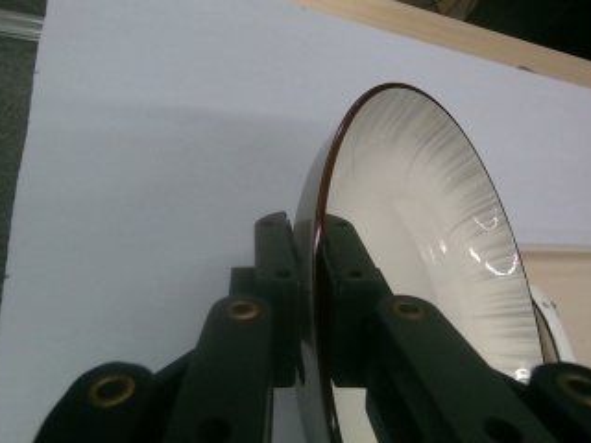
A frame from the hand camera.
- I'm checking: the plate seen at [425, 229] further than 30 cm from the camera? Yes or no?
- no
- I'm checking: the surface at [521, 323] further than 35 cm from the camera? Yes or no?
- no
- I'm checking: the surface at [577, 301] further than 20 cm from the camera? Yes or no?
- yes
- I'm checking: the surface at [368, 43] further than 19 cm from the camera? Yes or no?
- yes
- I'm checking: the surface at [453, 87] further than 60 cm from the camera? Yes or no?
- no
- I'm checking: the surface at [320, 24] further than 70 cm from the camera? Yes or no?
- no
